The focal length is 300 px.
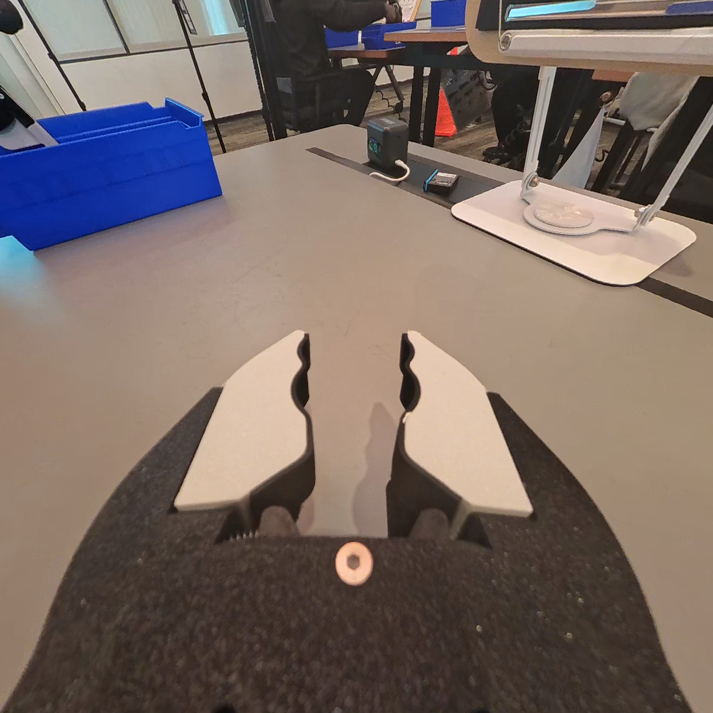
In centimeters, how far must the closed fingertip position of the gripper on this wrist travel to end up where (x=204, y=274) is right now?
27.2

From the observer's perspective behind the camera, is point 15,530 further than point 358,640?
Yes

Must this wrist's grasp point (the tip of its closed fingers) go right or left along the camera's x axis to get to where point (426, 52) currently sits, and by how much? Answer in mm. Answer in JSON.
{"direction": "right", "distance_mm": 387}

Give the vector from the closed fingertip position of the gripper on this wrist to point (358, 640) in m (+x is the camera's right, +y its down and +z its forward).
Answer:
(0.000, 0.049, -0.102)

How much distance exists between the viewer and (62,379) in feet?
0.808

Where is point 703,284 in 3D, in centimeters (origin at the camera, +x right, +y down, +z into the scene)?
(32.0, -6.6, 27.5)

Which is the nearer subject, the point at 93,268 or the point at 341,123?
the point at 93,268

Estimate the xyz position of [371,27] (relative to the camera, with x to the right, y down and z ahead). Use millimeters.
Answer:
(95, -2084, 1894)

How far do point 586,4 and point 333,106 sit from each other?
247.6 cm

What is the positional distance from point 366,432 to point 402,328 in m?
0.104

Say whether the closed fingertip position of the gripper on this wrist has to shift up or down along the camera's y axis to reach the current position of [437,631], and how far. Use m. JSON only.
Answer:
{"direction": "down", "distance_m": 0.048}

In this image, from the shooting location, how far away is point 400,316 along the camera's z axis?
0.273m

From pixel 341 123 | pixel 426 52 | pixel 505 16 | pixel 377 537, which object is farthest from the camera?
pixel 341 123

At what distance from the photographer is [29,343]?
0.913 ft

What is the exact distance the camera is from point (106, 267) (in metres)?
0.359

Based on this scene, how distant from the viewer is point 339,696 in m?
0.037

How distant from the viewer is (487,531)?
0.189ft

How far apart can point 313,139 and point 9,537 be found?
2.550 feet

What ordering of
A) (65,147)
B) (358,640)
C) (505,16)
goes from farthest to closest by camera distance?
(65,147) > (505,16) > (358,640)

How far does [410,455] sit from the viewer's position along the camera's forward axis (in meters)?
0.072

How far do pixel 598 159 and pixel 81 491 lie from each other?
3.493 metres

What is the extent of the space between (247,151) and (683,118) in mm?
1057

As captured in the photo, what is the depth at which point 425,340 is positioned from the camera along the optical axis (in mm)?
118

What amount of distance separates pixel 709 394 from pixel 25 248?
0.734 metres

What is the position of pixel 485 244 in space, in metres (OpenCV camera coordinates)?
(0.149, -0.129, 0.344)

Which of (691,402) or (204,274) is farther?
(204,274)

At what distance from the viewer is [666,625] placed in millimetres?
131
